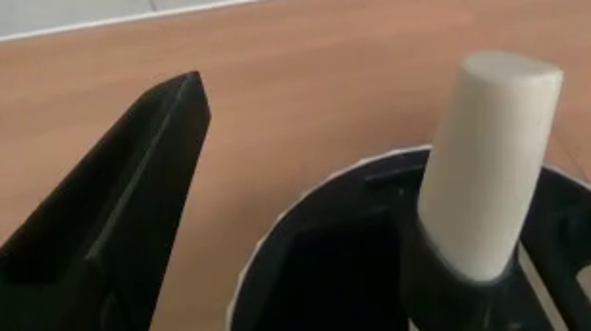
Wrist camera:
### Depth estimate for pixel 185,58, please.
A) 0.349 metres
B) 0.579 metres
B)

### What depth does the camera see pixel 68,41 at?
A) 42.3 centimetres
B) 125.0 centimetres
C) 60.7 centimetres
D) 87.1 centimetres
C)

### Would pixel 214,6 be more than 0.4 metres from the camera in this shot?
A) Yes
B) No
A)

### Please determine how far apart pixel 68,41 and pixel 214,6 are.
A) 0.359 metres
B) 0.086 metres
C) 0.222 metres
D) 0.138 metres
D)

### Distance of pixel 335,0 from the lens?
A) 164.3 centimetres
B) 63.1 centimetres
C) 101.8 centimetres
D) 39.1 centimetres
B)

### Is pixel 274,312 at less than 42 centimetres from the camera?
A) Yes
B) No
A)

